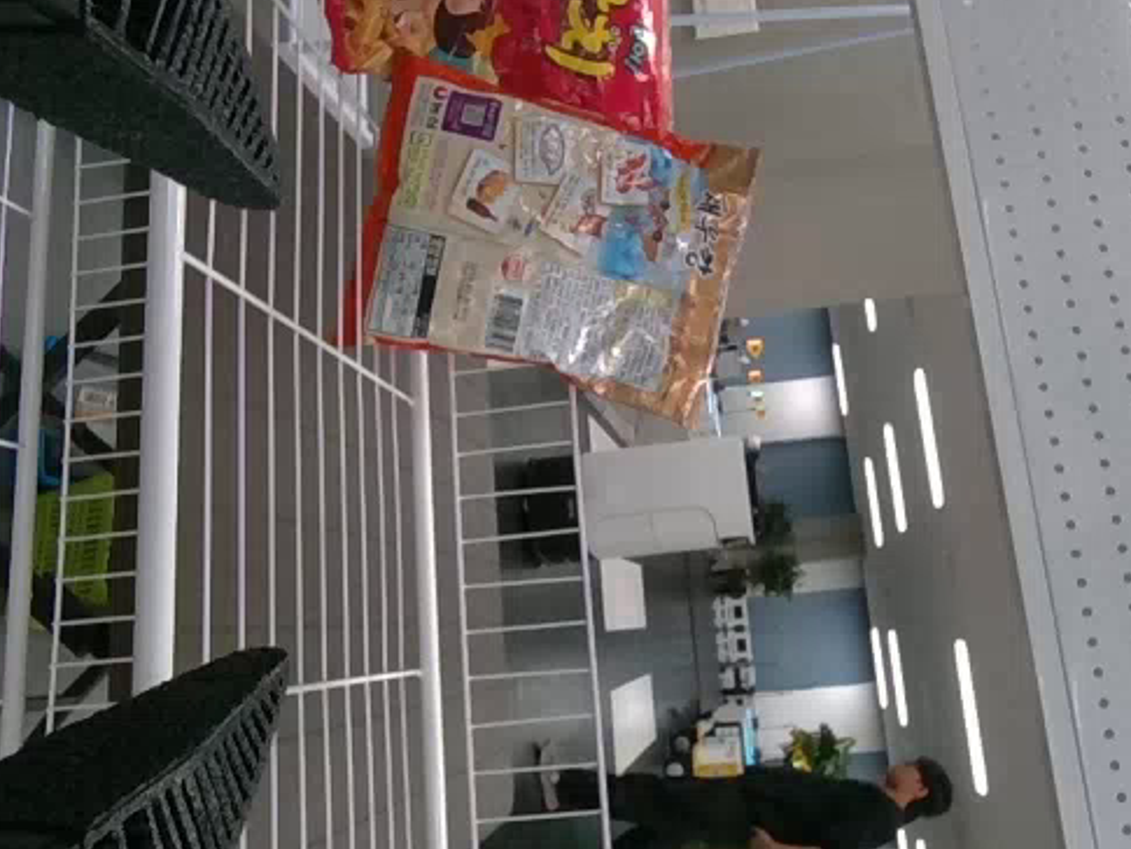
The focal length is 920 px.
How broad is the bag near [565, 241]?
Approximately 6 inches.

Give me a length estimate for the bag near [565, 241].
Approximately 8 inches.

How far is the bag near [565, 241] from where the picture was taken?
Approximately 20 inches.

